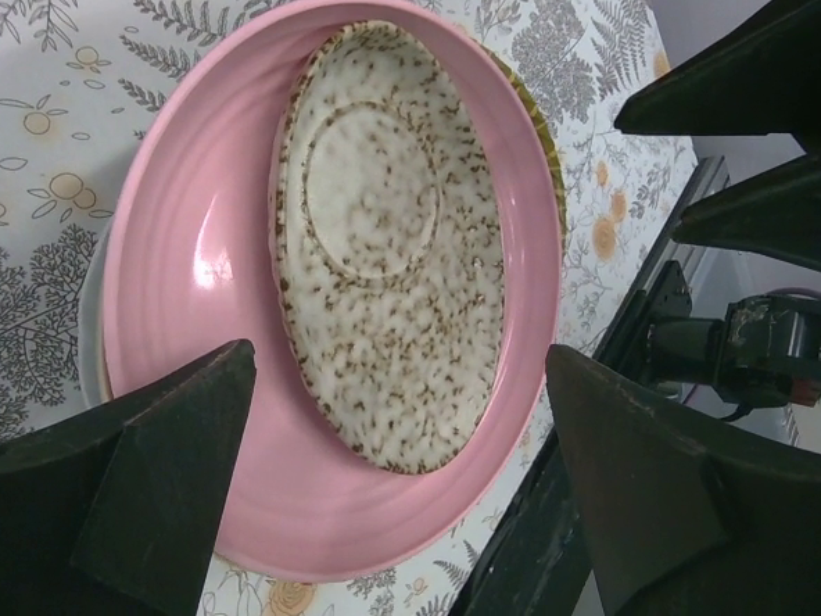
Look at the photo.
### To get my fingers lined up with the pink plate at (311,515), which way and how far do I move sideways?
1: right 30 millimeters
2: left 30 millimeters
2: left 30 millimeters

